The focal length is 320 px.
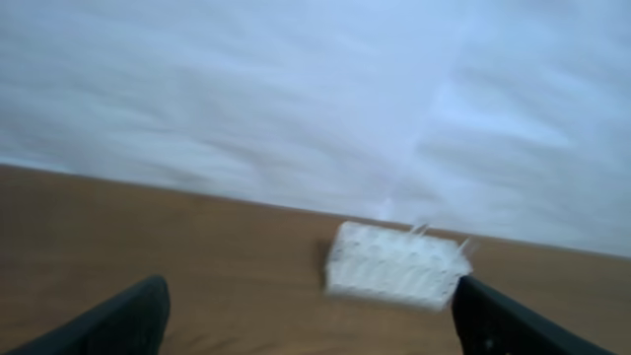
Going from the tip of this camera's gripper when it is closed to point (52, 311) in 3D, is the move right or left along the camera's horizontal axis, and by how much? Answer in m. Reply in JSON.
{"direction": "left", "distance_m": 0.287}

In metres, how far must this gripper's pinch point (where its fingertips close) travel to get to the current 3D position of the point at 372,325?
0.380

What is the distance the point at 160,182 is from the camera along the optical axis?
56.9 cm

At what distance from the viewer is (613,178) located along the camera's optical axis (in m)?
0.603

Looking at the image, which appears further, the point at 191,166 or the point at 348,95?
the point at 191,166

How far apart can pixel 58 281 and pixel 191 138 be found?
26.2cm

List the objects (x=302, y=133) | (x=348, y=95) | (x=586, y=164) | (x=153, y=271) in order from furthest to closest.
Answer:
(x=586, y=164), (x=302, y=133), (x=348, y=95), (x=153, y=271)

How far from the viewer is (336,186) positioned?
1.923 ft

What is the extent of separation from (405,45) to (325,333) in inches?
16.17

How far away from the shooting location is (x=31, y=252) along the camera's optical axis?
0.408 meters

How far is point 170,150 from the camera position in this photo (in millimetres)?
535

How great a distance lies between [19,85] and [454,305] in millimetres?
631

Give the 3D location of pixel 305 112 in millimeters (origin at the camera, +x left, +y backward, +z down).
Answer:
(7, -508, -104)

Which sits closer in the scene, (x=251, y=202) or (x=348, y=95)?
(x=348, y=95)

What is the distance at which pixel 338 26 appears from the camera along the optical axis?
443mm

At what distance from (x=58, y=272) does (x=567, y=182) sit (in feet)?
2.758

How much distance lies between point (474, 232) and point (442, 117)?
28.8 cm

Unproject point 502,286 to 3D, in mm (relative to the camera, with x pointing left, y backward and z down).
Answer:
(-337, -554, 189)

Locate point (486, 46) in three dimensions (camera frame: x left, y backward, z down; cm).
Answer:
(-26.0, -46.5, -19.3)

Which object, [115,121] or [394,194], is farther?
[394,194]

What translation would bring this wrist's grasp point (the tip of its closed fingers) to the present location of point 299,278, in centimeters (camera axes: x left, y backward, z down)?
(1.5, -37.1, 11.1)

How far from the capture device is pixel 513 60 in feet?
1.565

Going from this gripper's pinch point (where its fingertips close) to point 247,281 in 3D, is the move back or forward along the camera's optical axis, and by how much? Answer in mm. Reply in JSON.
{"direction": "forward", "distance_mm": 348}

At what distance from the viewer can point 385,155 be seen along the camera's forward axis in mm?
555

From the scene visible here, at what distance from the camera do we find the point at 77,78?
46.8cm

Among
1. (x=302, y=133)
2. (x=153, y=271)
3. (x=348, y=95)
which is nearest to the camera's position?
(x=153, y=271)

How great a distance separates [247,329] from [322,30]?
0.407 meters
